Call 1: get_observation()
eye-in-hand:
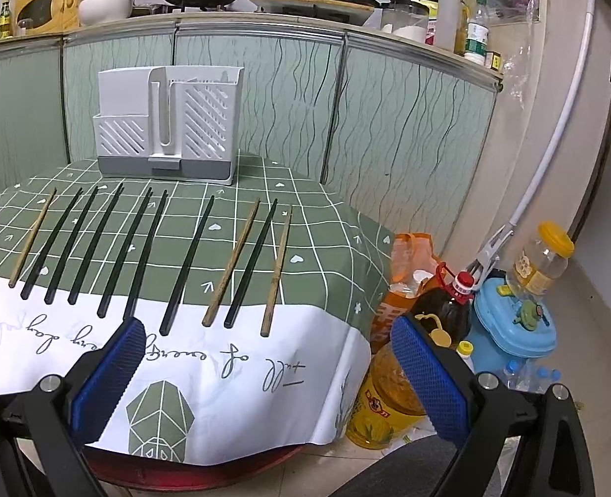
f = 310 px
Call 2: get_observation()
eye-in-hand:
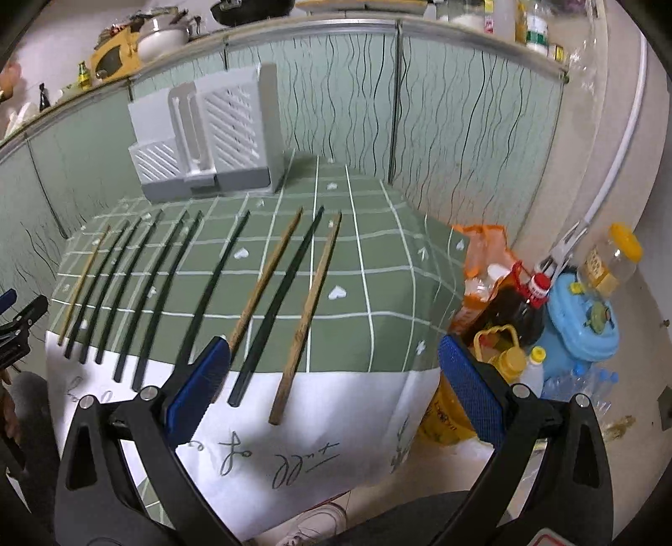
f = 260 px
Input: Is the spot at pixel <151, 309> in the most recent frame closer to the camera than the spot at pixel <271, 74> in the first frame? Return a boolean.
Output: True
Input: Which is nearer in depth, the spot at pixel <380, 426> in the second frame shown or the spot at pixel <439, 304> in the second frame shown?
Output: The spot at pixel <380, 426> in the second frame shown
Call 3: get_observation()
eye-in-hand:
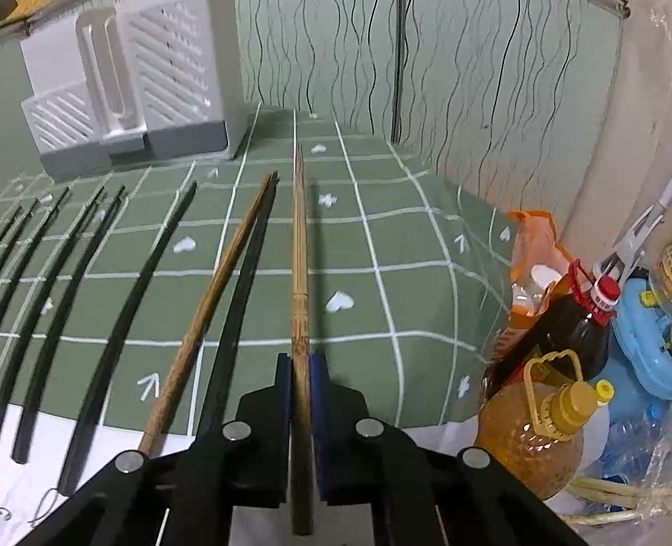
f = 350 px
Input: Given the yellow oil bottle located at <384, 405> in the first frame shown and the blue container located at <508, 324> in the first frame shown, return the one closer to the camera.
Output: The yellow oil bottle
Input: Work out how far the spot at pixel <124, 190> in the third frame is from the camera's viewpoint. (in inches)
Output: 10.4 in
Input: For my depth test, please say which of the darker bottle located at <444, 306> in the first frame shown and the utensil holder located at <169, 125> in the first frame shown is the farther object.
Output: The darker bottle
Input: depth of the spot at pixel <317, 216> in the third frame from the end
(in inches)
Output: 17.0 in
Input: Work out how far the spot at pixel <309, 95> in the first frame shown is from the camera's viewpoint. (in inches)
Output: 27.6 in
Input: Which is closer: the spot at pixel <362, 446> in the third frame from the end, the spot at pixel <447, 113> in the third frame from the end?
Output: The spot at pixel <362, 446> in the third frame from the end
